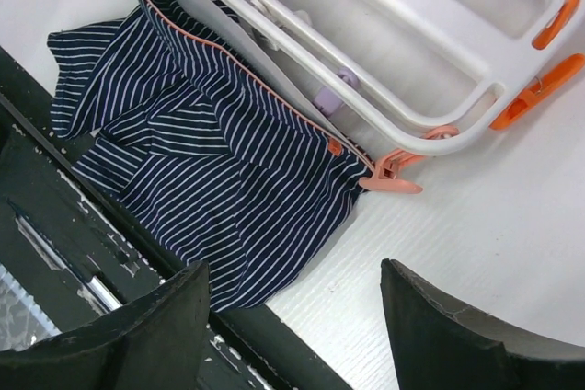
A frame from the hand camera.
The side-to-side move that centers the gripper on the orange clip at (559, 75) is 153 mm right.
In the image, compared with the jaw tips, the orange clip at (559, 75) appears higher.
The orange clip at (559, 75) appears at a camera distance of 229 mm.
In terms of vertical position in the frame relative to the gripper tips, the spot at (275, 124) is further up.
